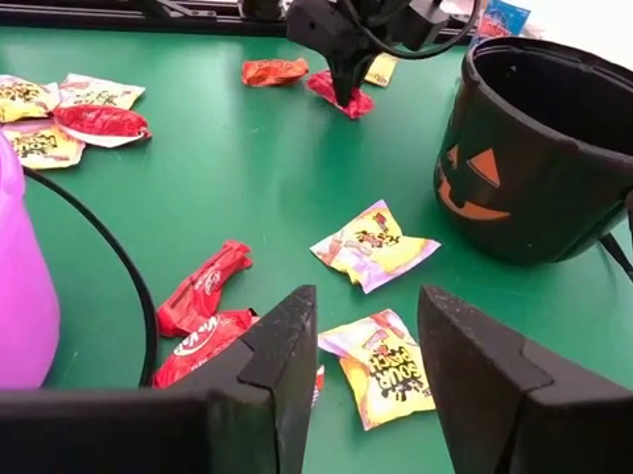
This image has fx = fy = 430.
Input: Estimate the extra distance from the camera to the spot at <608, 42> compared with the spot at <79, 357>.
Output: 45.8 cm
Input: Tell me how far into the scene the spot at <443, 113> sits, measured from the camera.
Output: 52.5 cm
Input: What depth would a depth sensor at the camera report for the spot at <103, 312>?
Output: 28.9 cm
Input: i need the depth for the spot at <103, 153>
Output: 39.4 cm
